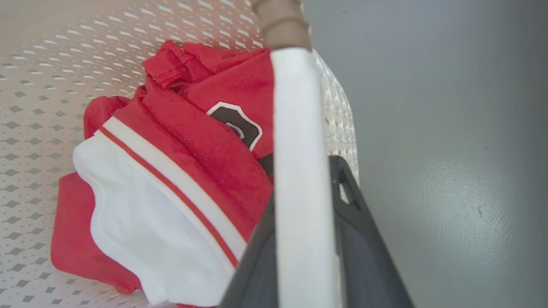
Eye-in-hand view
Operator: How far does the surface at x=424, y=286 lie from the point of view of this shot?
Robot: 283 mm.
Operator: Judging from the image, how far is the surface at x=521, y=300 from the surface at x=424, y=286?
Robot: 83 mm.
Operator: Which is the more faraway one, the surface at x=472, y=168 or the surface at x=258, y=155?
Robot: The surface at x=472, y=168.
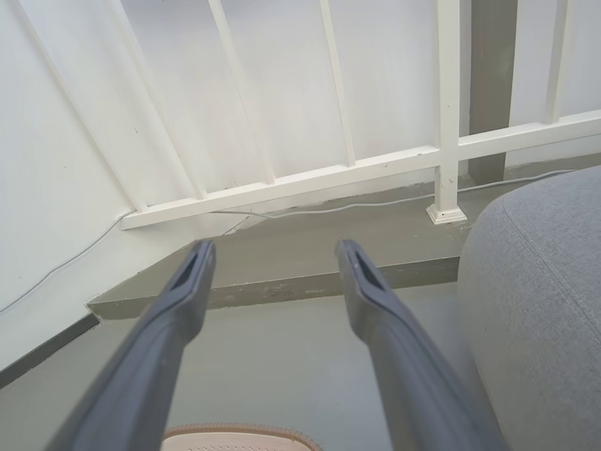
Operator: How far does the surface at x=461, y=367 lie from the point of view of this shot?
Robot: 538 mm.
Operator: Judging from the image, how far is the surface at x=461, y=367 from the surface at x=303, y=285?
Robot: 336 mm.
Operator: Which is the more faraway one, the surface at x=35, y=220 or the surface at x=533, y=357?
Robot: The surface at x=35, y=220.
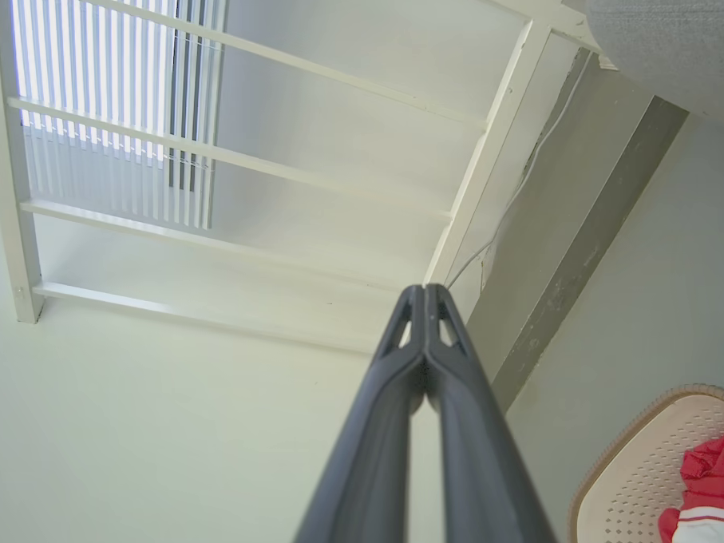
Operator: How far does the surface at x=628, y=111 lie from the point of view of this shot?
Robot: 565 mm.
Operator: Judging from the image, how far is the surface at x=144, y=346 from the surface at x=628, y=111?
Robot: 1071 mm.
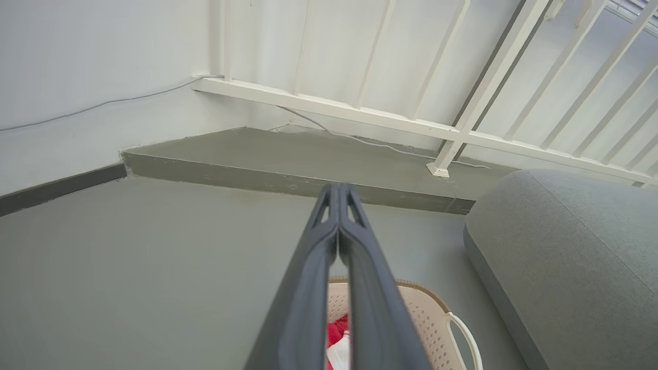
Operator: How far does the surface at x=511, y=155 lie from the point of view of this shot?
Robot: 1151 mm.
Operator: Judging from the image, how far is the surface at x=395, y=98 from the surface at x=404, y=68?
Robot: 122 mm.
